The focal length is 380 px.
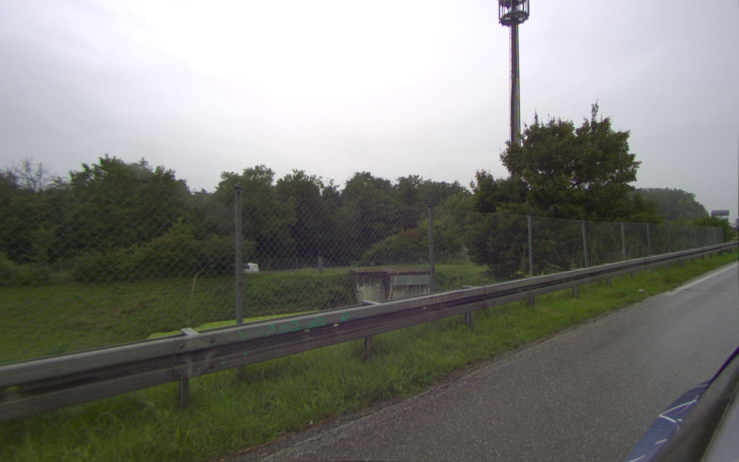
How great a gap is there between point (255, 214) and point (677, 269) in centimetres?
5696

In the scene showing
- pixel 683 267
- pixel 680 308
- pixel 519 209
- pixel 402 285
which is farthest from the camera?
pixel 402 285

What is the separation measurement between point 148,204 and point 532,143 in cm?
4919

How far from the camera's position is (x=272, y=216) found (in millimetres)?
64331

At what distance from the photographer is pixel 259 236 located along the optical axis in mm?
63762

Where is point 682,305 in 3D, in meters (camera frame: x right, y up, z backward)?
(6.10, -1.45, -7.33)

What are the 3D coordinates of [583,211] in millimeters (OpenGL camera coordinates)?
(8734, 599, -15240)

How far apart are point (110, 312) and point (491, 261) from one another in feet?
97.1

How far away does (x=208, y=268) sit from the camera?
127 ft

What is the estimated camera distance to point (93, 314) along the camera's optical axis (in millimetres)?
30124

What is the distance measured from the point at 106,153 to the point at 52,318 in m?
28.5

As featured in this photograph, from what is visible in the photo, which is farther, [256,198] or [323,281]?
[256,198]

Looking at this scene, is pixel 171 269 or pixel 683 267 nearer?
pixel 683 267

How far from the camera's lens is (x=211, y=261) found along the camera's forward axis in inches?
1500

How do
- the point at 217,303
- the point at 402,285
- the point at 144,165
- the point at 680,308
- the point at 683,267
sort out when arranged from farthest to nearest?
1. the point at 144,165
2. the point at 402,285
3. the point at 217,303
4. the point at 683,267
5. the point at 680,308

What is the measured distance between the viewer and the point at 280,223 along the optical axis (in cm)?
6002

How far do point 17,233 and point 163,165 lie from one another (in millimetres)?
17985

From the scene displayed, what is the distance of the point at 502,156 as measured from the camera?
19.4 m

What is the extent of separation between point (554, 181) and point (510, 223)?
336cm

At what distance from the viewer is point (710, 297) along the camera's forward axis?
26.4 feet

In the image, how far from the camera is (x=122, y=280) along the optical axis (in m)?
35.0

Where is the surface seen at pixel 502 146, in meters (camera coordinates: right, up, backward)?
(7.08, 3.94, -19.60)

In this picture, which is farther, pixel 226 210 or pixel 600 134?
pixel 226 210
